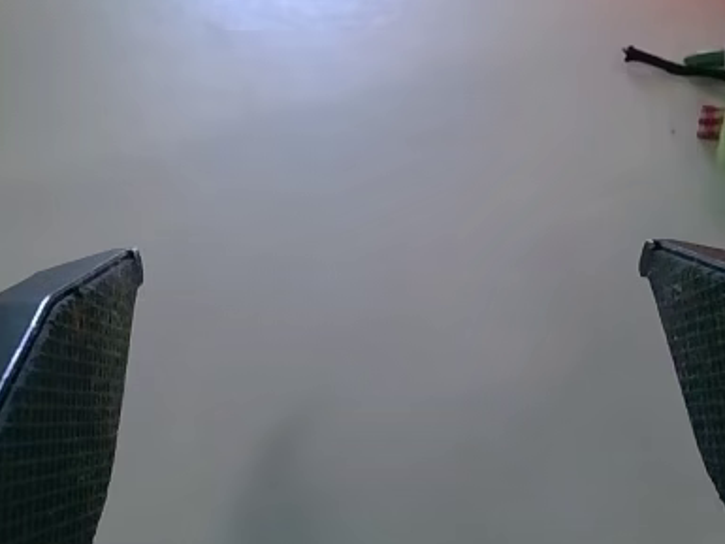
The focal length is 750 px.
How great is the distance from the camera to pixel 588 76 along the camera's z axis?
19.2 centimetres

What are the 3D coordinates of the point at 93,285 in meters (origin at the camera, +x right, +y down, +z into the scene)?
(-0.030, 0.001, 0.082)

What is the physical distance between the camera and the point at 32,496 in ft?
0.212

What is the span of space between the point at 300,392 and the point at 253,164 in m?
0.065

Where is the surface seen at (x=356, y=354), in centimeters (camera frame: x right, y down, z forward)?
(-0.1, 1.5, 13.4)

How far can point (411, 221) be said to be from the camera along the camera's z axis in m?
0.159

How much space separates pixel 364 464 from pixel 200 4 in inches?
6.08

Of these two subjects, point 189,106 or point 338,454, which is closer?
point 338,454

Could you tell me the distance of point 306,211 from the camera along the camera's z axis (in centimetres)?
16.1

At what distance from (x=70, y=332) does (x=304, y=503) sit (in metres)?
0.052

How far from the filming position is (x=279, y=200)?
16.4cm

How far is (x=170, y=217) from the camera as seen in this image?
15.9 centimetres

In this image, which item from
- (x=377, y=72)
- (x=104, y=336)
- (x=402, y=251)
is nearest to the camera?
(x=104, y=336)

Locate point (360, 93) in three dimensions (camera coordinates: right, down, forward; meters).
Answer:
(-0.001, -0.046, 0.189)

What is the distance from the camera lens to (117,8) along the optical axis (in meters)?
0.215

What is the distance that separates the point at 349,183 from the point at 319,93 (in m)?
0.034

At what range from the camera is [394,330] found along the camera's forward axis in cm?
13.8

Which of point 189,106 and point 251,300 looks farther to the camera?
point 189,106

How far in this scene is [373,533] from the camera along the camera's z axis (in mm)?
111

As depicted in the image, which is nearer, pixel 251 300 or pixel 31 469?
pixel 31 469

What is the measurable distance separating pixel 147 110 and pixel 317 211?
5.7cm

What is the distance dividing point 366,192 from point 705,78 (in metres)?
0.095

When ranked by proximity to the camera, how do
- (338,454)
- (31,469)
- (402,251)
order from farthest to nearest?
(402,251)
(338,454)
(31,469)
